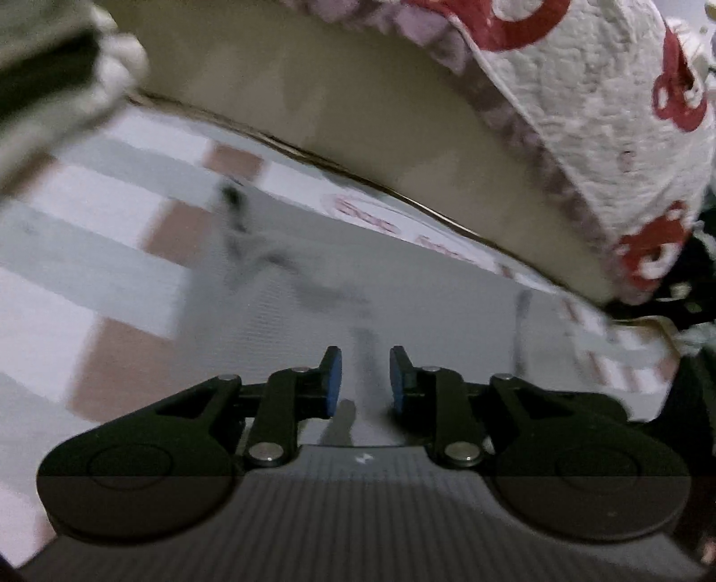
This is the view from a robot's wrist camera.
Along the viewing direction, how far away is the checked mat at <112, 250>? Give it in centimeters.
20.1
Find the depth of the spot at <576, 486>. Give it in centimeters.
4.4
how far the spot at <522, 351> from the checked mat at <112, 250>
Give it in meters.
0.444
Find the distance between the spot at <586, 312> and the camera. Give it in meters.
0.607
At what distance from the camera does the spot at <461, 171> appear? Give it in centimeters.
45.8
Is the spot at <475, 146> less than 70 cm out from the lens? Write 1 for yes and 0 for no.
1
